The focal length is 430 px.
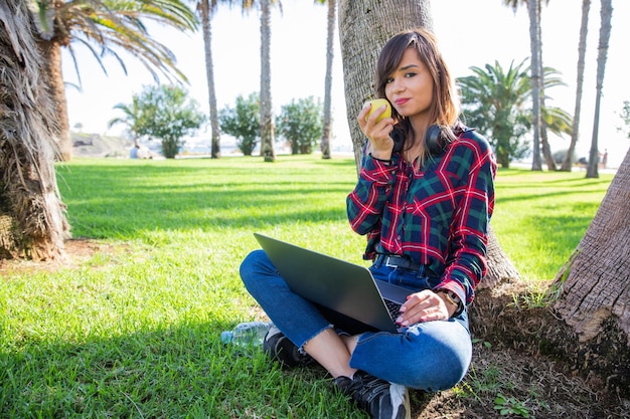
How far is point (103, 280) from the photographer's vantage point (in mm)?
2910

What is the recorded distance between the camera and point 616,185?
73.7 inches

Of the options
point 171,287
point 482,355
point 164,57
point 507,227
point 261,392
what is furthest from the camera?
point 164,57

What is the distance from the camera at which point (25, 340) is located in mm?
2074

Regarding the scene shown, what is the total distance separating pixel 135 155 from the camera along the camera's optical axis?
85.0 ft

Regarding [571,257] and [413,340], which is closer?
[413,340]

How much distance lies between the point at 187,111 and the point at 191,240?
27458mm

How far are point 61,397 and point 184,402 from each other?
452 mm

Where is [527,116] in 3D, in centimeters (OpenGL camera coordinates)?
(1017, 447, -2059)

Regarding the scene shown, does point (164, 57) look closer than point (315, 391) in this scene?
No

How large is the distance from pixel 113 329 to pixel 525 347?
2.01 meters

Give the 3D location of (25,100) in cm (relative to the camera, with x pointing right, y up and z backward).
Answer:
(-191, 72, -285)

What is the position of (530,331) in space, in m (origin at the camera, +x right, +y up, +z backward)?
(0.98, -0.55, -1.96)

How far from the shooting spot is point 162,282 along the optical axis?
115 inches

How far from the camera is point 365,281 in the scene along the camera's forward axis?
4.32 feet

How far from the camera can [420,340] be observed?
1.43m

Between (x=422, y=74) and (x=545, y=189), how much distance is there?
9959 millimetres

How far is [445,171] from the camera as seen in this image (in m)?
1.75

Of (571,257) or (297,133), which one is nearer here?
(571,257)

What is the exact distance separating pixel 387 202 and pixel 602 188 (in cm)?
1150

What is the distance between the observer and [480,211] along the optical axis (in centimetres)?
167

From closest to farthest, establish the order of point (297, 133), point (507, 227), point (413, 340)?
point (413, 340) → point (507, 227) → point (297, 133)

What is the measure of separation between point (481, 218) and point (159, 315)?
5.81ft
